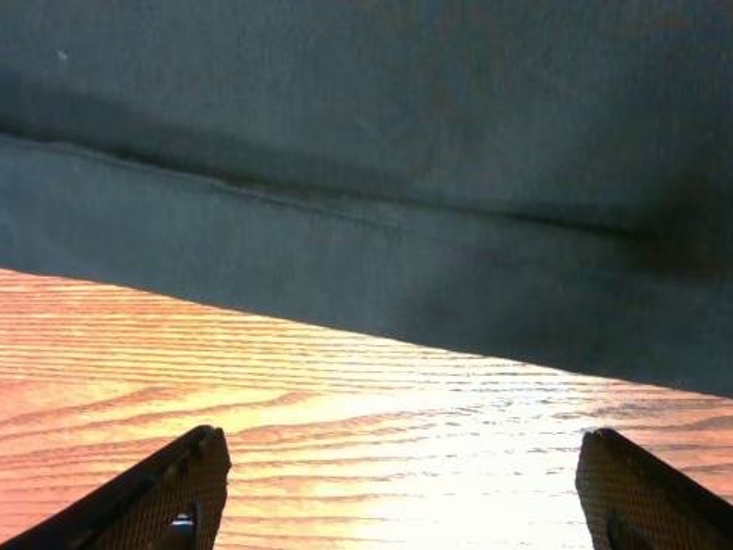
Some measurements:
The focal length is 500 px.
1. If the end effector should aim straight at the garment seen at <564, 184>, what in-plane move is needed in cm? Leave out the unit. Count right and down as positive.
(+5.0, -3.2)
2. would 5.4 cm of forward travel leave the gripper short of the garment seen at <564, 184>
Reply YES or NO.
YES
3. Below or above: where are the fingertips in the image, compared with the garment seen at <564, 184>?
below
